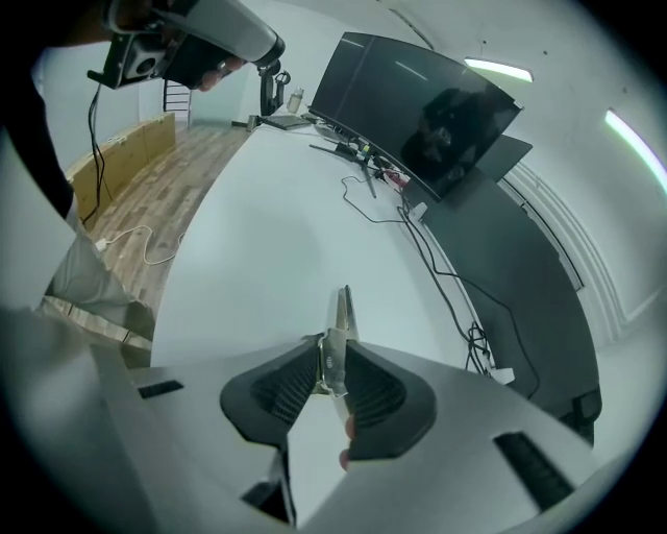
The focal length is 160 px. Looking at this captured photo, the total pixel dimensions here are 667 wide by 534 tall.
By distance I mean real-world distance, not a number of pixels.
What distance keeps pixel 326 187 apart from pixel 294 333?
0.334 m

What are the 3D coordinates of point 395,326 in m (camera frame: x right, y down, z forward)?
(0.088, 0.090, 0.214)

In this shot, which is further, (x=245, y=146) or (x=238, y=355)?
(x=245, y=146)

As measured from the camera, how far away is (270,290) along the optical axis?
171mm

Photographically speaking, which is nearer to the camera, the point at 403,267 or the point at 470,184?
the point at 403,267

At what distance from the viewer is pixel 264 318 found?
15.1 centimetres

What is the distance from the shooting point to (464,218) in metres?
0.369

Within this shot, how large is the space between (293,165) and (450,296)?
517mm

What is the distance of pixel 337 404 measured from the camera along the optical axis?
0.127 meters

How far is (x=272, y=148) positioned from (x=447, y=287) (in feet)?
2.018

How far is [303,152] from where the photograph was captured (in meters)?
0.445

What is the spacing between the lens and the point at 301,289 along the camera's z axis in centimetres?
18.8

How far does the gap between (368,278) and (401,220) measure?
287 millimetres

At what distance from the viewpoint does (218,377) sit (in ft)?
0.337

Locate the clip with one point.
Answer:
(341,310)

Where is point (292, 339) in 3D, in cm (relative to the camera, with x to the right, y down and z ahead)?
(-4.5, 7.7, 15.1)

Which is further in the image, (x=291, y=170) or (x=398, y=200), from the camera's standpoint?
(x=398, y=200)

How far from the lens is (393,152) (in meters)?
0.403
